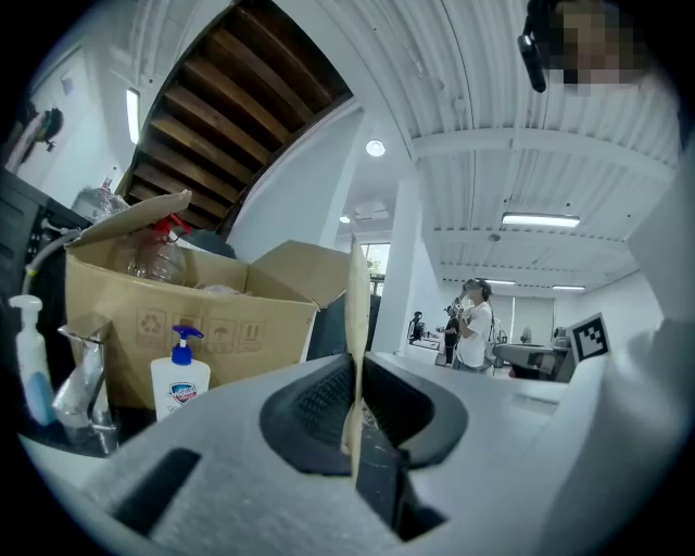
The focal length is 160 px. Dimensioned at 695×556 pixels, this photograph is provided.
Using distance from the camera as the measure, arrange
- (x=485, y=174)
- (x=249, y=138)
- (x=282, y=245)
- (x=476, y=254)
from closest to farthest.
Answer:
(x=282, y=245) < (x=249, y=138) < (x=485, y=174) < (x=476, y=254)

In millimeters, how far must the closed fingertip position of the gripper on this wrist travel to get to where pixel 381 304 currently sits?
1336

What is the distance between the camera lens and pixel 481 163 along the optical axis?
4.416 feet

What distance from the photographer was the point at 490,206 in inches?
74.50

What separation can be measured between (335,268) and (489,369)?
1.841 meters

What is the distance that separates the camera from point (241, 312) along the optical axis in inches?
10.31

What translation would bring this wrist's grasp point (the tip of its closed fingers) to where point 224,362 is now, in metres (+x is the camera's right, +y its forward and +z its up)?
(-0.250, 0.133, -0.111)

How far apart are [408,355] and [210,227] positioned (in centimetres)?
275.7

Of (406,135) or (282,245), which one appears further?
(406,135)

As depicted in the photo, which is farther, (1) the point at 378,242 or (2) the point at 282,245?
(1) the point at 378,242

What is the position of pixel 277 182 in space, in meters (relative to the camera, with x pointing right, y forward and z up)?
(-0.726, 1.396, 0.906)

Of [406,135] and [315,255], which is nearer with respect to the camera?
[315,255]

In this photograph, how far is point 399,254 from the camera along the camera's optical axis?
4.772ft

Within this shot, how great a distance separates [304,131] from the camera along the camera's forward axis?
44.72 inches

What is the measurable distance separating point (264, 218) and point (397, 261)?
4.012 feet

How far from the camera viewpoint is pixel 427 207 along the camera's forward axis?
2.223 meters

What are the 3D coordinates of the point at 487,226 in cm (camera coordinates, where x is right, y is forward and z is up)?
(235.2, 232.1, 85.9)

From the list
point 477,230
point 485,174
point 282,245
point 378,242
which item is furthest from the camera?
point 378,242

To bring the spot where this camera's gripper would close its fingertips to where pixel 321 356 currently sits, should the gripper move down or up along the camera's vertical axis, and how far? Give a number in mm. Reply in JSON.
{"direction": "down", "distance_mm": 444}

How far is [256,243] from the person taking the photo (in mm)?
1179

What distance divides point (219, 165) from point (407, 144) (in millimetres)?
1763

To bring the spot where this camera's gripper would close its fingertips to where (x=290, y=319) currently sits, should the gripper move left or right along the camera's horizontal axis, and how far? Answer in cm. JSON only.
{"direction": "left", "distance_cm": 14.8}

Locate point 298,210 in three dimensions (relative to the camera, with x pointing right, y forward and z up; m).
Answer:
(-0.340, 0.969, 0.415)

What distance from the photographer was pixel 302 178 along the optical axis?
3.613 ft

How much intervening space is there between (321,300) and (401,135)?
1.577 m

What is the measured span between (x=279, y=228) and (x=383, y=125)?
1232mm

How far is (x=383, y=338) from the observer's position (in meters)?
1.309
